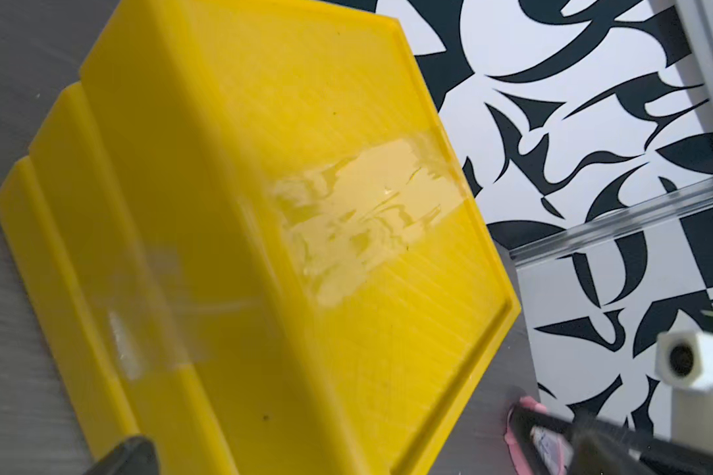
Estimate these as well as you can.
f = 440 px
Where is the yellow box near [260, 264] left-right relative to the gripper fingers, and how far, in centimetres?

3.2 to the left

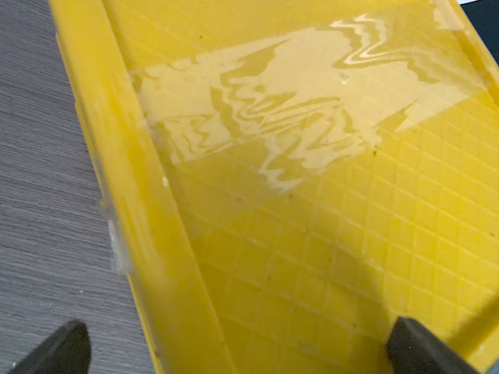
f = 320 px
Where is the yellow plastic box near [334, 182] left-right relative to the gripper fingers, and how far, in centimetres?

3.4 to the right

